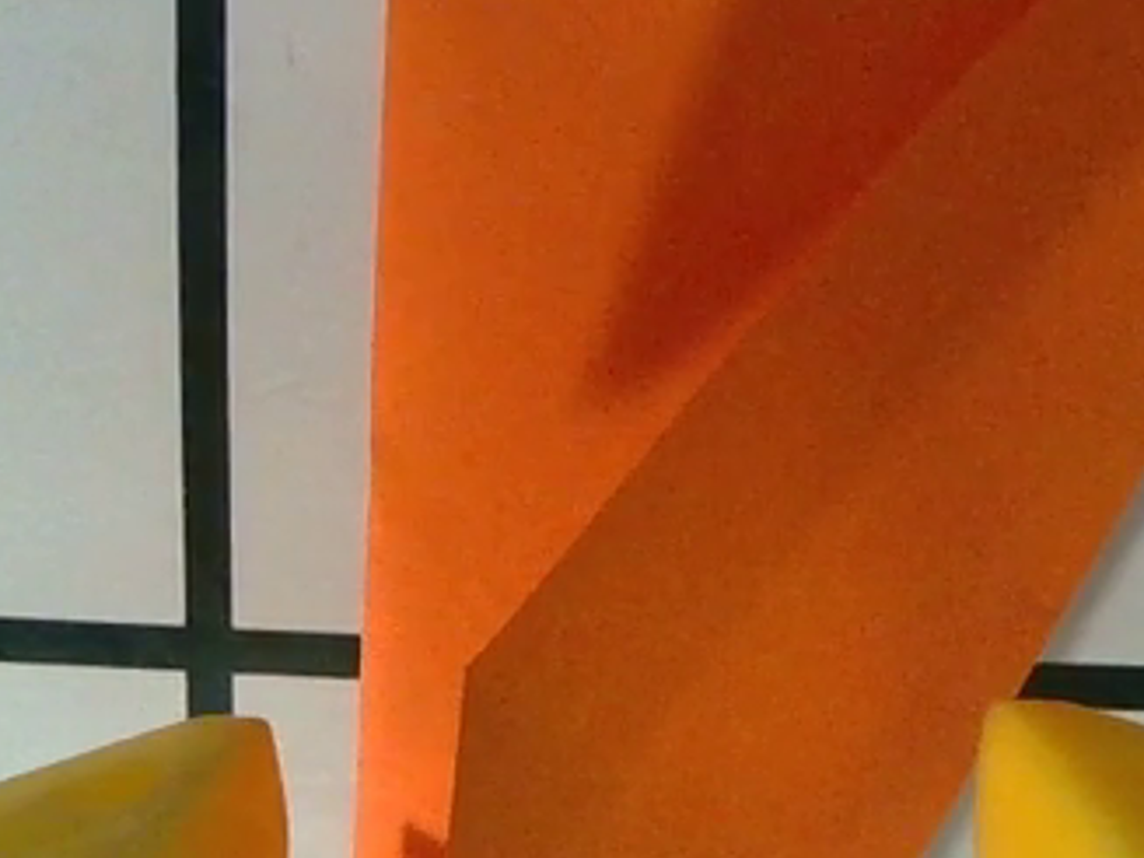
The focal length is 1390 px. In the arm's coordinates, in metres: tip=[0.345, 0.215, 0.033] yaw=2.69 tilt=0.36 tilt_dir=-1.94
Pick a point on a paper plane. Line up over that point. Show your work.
Paper plane: pixel (806, 124)
Going straight down, the gripper lands at: (626, 735)
Offset right in the image ≈ 0.015 m
Offset up in the image ≈ 0.045 m
Image right, in the arm's axes = (cos(yaw), sin(yaw)) = (cos(2.69), sin(2.69)) = (-0.900, 0.436)
Image up, in the arm's axes = (-sin(yaw), cos(yaw)) = (-0.436, -0.900)
Move = offset right * image right + offset up * image up = 0.015 * (-0.900, 0.436) + 0.045 * (-0.436, -0.900) = (-0.033, -0.034) m
Goal = tip + move = (0.345, 0.215) + (-0.033, -0.034) = (0.312, 0.181) m
Distance to move = sqrt((-0.033)^2 + (-0.034)^2) = 0.047 m
Lined up before moving (within 0.02 m)? 0.047 >= 0.02, so no
